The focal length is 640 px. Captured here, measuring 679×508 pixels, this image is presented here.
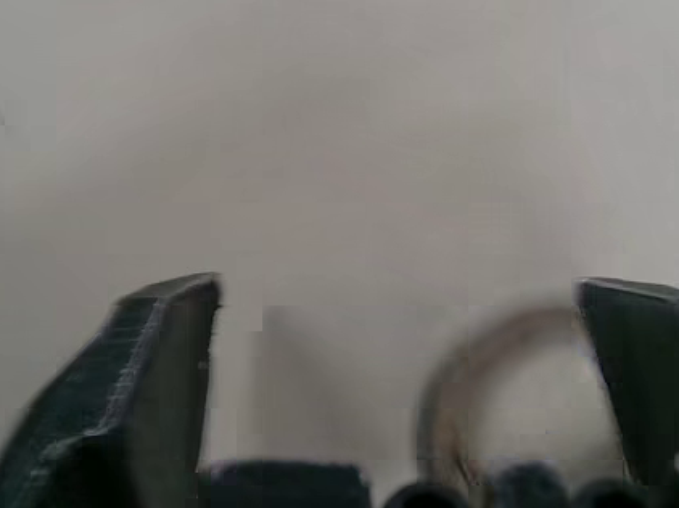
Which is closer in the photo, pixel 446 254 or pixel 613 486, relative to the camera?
pixel 613 486

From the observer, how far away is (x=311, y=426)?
113 millimetres

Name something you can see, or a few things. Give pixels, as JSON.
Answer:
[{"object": "roll", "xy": [469, 362]}]

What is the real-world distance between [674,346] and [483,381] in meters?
0.042

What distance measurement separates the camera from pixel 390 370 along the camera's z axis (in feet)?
0.378

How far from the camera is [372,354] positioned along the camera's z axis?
4.58 inches

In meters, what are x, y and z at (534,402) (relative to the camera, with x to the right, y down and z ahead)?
(0.034, 0.026, 0.108)

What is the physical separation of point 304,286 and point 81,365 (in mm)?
57

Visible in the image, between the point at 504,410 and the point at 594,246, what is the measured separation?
37 millimetres

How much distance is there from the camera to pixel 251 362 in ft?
0.384

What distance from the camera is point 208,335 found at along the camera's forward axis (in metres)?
0.096

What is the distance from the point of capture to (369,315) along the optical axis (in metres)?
0.119

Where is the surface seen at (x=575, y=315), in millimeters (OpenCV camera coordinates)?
(43, 11, 114)

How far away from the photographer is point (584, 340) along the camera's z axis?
0.108 metres

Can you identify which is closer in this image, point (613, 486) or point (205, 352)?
point (613, 486)

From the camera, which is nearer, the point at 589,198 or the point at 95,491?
the point at 95,491

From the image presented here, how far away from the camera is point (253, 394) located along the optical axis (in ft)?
0.378
